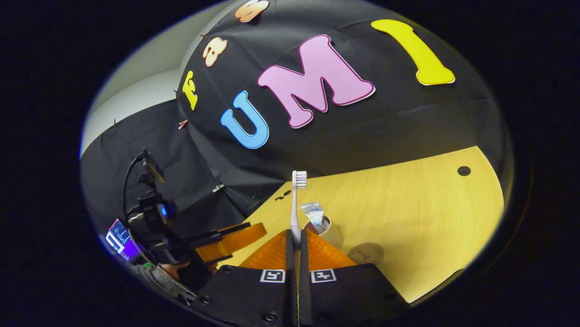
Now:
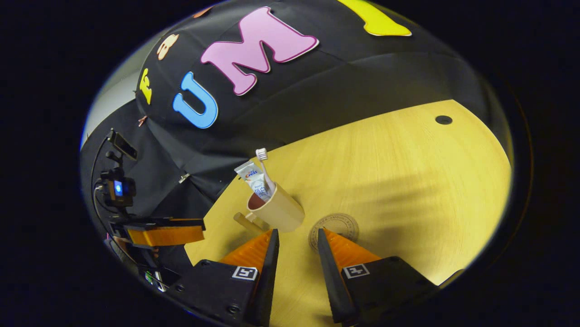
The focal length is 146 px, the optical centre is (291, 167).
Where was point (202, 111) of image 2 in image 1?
[252, 132]
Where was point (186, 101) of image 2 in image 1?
[237, 119]
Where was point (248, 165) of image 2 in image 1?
[313, 203]
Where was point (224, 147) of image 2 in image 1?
[265, 168]
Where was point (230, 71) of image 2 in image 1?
[288, 102]
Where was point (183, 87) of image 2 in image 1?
[235, 105]
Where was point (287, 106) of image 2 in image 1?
[336, 143]
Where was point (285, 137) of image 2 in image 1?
[327, 169]
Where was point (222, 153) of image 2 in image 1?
[260, 172]
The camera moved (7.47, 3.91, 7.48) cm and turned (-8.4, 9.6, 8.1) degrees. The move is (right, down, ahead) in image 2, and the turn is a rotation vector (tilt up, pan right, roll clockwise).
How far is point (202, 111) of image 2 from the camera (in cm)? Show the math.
Match in image 1: (252, 132)
Lens distortion: too large to triangulate
Depth: about 54.6 cm
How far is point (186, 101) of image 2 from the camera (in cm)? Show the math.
Match in image 1: (237, 119)
Lens distortion: too large to triangulate
Depth: about 49.7 cm
